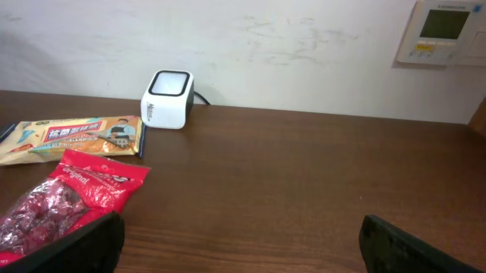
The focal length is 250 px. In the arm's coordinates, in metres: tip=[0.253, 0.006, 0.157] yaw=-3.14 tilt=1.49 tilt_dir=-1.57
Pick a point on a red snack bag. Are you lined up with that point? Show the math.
Red snack bag: pixel (92, 183)
Going straight down, the gripper lands: below the image
Offset right in the image ≈ -0.168 m
Offset up in the image ≈ 0.155 m
Image right, in the arm's axes = (cos(yaw), sin(yaw)) = (cos(-3.14), sin(-3.14)) = (-1.000, -0.002)
Image up, in the arm's axes = (-sin(yaw), cos(yaw)) = (0.002, -1.000)
Move = offset right × image right + offset up × image up = -0.168 × (-1.000, -0.002) + 0.155 × (0.002, -1.000) = (0.168, -0.155) m
Target = tip + move = (0.253, 0.006) + (0.168, -0.155) = (0.421, -0.149) m
Distance to move = √(0.168² + (-0.155)²) = 0.229 m
Lined up (within 0.02 m)? 0.229 ≥ 0.02, so no
